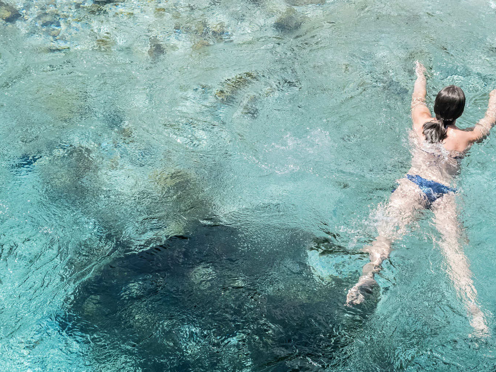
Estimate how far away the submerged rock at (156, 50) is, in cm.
659.8
